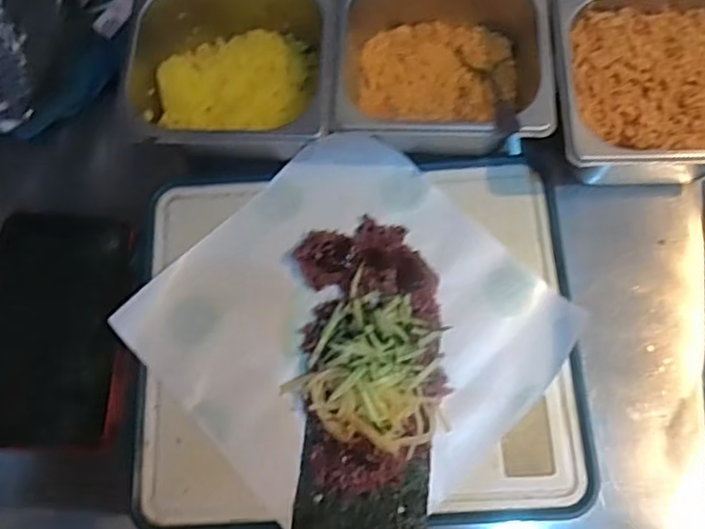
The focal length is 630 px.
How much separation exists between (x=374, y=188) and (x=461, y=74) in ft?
0.43

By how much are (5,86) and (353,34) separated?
11.96 inches

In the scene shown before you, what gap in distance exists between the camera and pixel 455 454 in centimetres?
48.8

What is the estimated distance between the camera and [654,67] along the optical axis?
51.0 cm

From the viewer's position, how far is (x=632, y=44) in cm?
51.8

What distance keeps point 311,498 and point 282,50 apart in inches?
15.48

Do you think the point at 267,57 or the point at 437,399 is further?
the point at 267,57

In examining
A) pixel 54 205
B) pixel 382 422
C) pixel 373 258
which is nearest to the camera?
pixel 382 422

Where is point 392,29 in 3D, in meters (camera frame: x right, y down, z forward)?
(0.037, -0.219, 0.588)

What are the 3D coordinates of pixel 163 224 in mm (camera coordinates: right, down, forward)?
(-171, -36, 568)

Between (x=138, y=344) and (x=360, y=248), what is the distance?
0.653ft

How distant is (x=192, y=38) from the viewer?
1.939 ft

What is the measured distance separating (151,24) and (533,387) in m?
0.46

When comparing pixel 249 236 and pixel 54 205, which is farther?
pixel 54 205

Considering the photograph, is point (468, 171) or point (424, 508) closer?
point (424, 508)

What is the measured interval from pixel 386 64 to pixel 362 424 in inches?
12.86

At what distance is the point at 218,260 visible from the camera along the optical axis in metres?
0.54

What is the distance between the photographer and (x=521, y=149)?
0.56 meters

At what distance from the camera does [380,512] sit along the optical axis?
0.47 metres

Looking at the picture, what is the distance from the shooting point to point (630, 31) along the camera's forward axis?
522 mm

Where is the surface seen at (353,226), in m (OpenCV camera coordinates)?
(0.001, -0.033, 0.550)

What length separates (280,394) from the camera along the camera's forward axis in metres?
0.51

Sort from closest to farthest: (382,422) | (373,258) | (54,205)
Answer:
(382,422)
(373,258)
(54,205)
